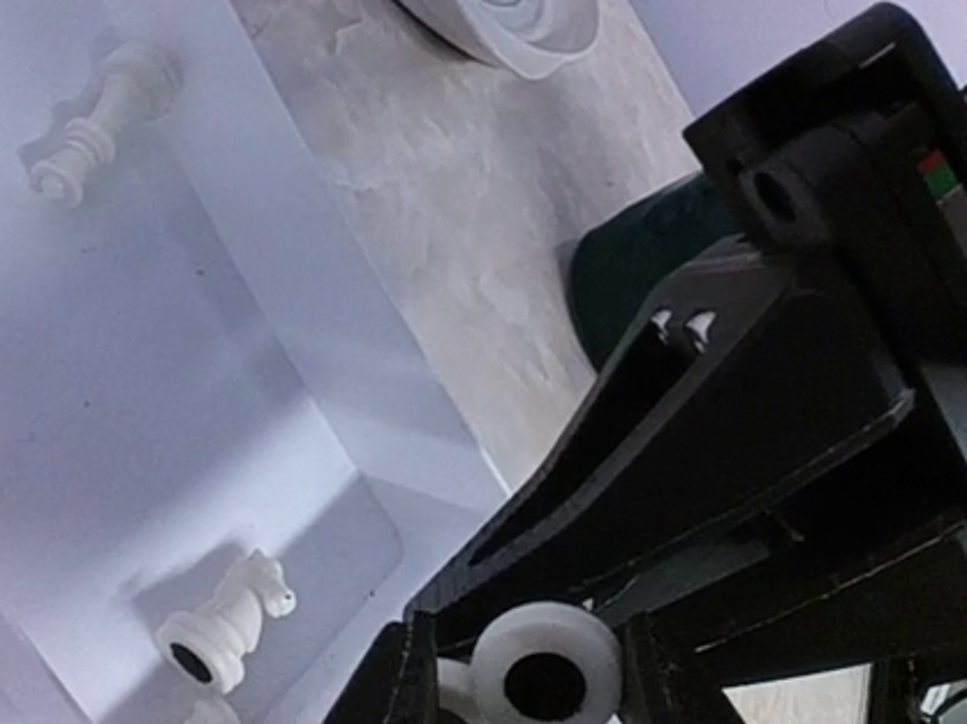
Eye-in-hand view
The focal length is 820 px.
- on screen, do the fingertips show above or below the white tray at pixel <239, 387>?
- In the image, the fingertips are below the white tray at pixel <239, 387>.
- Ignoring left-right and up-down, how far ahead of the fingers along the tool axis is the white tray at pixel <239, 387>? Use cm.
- 7.9 cm more.
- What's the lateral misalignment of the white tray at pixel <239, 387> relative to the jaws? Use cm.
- From here, 6.2 cm left.
